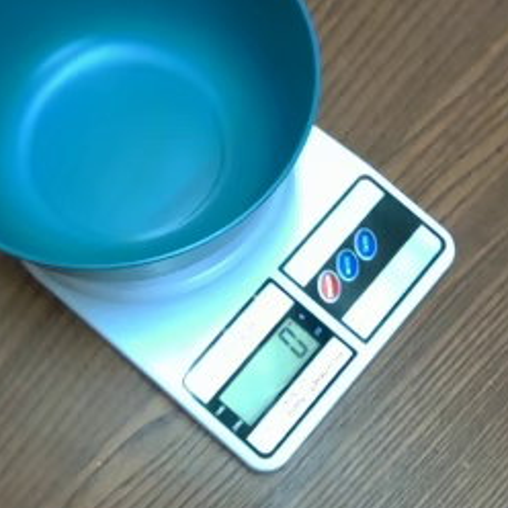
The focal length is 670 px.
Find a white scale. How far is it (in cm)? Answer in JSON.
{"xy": [257, 330], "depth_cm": 31.6}
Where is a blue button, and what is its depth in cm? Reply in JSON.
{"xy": [365, 240], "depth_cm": 32.7}
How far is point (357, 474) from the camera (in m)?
0.318
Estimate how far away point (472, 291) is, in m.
0.338
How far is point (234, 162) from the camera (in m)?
0.316
